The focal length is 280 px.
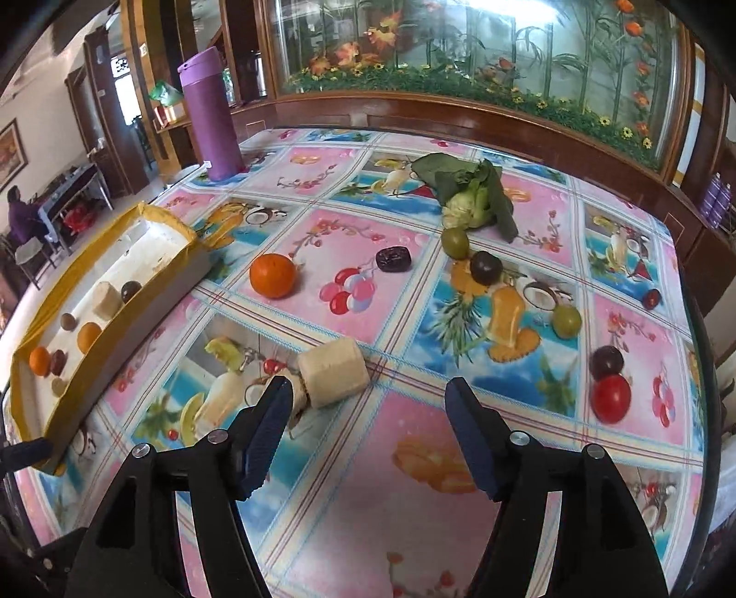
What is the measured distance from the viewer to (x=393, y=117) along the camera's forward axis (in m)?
0.953

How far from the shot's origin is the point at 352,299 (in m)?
0.202

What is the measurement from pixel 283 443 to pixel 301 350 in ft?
0.200

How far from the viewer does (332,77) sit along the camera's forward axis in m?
0.924

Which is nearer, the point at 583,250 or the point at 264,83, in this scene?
the point at 583,250

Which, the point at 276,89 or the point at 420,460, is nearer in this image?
the point at 420,460

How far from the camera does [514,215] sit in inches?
10.40

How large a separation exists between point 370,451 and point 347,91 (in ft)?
4.155

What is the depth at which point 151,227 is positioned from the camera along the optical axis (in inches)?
10.87

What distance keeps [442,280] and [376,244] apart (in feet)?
0.217

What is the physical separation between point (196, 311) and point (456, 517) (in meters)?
0.233

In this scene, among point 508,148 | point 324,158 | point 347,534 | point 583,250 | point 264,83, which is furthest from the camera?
point 264,83

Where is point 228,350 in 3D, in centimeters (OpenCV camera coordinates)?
(-9.6, 3.0, 18.0)

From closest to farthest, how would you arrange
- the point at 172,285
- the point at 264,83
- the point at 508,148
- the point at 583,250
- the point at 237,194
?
the point at 172,285
the point at 583,250
the point at 237,194
the point at 508,148
the point at 264,83

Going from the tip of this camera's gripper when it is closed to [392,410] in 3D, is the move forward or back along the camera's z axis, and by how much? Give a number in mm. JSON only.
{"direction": "forward", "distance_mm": 22}

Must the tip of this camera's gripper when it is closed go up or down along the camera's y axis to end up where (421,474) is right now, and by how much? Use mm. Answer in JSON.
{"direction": "down", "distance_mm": 51}

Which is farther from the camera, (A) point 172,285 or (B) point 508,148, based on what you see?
(B) point 508,148

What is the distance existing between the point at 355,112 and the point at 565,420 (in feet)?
4.121

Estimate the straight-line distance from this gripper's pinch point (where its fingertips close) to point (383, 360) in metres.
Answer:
0.043

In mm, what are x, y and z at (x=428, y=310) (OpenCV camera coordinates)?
(44, 2, 193)

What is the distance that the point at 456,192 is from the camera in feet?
0.753

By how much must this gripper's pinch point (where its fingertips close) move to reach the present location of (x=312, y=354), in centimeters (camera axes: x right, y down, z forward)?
(-2.9, -1.2, 1.2)

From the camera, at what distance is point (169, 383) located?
6.44 inches

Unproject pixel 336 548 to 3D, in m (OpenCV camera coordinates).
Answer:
(-0.015, 0.121, 0.103)

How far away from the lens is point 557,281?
0.206 metres

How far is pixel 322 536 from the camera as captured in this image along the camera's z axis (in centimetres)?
10.8

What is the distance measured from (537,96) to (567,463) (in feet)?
3.838
